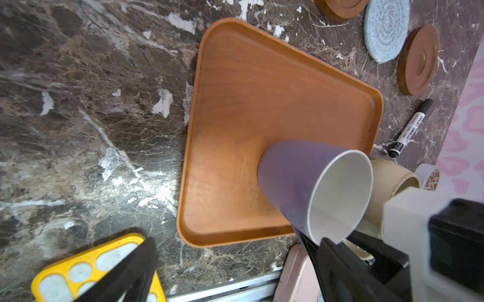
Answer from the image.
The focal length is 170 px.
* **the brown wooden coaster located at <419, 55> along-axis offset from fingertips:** 0.277 m.
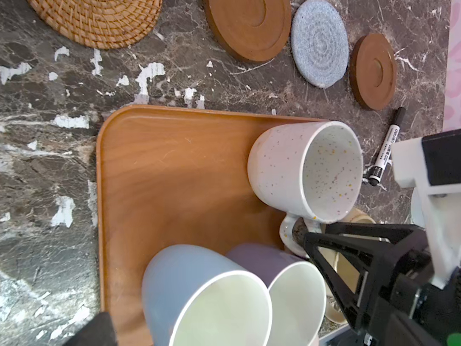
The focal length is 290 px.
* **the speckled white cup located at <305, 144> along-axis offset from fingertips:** 0.165 m.
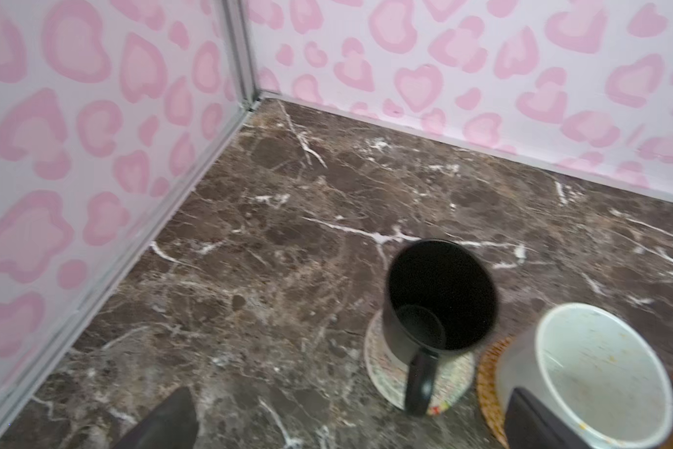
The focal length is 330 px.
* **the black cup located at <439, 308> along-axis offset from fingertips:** 0.189 m.
